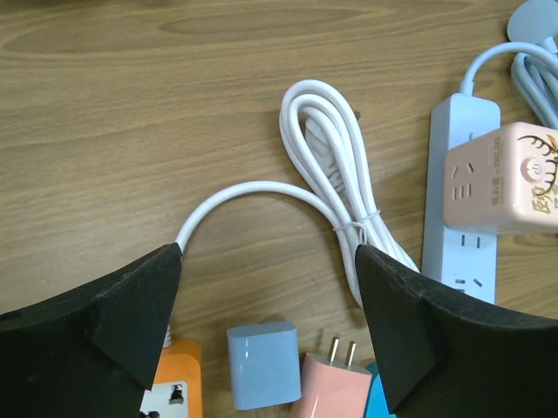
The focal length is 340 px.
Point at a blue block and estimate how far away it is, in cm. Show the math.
Location: (262, 348)
Endpoints: (230, 368), (298, 363)
Size in pixels = √((298 - 230)² + (368 - 363)²) = 68 px
Real size ≈ 4.1 cm
Distance from the camera = focal length × real size / size in pixels = 340 × 4.1 / 68 = 20.5 cm
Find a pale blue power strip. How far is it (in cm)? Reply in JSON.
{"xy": [458, 257], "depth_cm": 23.6}
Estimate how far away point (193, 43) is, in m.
0.240
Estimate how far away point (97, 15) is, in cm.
22.8
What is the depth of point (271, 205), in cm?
23.8
